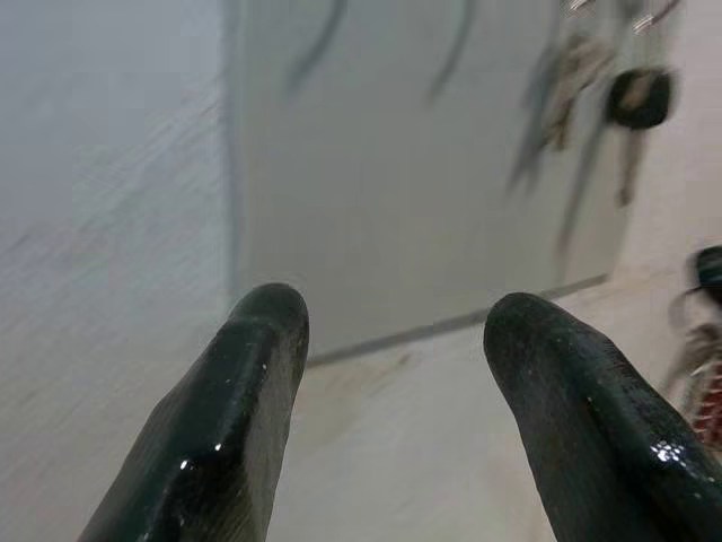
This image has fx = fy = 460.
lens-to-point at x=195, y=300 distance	16.9 cm
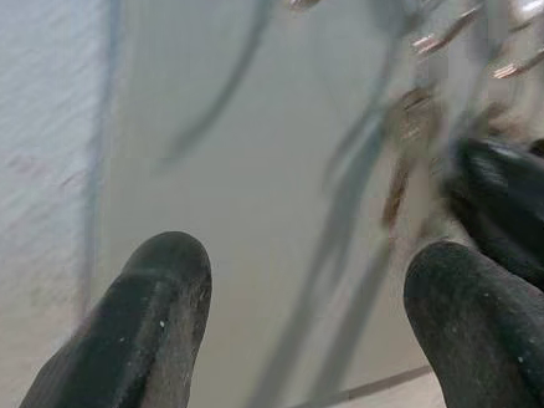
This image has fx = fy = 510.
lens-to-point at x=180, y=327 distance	7.7 cm
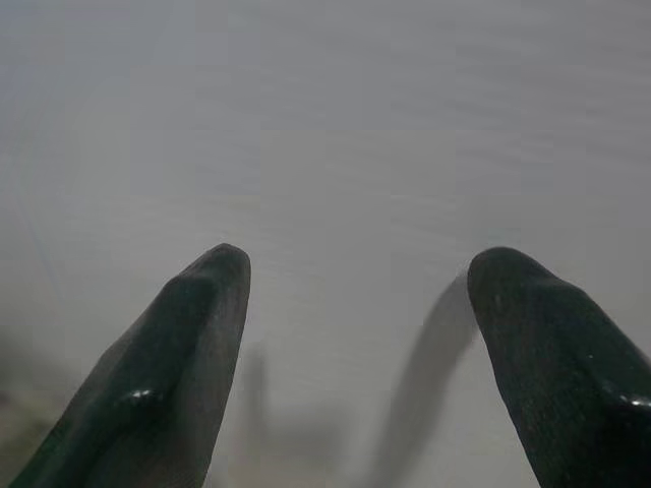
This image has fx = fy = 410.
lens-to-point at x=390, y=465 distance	20.4 cm
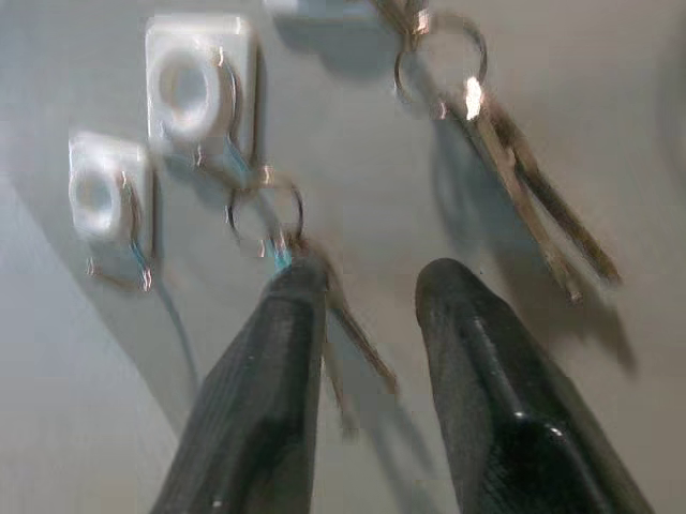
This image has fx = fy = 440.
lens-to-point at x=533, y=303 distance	9.9 cm
